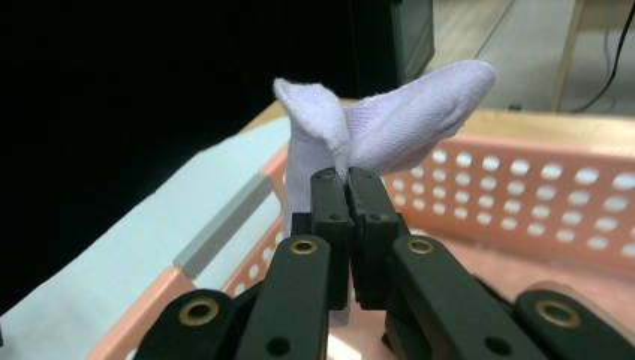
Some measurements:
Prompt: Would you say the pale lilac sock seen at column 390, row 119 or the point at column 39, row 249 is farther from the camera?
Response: the point at column 39, row 249

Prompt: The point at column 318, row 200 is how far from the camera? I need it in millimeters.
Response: about 87mm

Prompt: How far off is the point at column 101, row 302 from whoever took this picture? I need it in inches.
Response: about 11.3in

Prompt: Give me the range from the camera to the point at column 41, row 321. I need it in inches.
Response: about 11.4in

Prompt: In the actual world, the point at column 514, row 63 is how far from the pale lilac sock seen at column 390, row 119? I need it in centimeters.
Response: about 196.1cm

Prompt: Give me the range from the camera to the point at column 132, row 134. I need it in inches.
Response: about 39.1in

